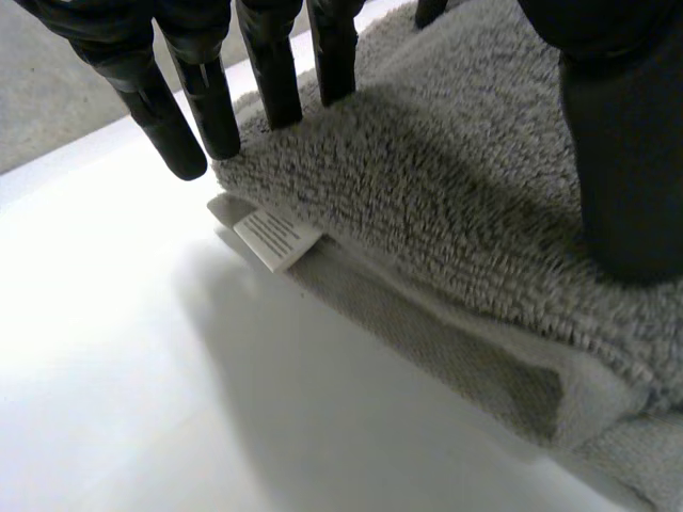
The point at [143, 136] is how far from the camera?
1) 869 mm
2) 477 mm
2
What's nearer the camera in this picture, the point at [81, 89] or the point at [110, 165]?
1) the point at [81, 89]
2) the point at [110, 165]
2
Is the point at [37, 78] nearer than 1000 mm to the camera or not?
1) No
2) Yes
2
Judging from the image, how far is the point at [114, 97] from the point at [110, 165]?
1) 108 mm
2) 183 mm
2
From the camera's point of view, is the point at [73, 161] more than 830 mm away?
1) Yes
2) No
2
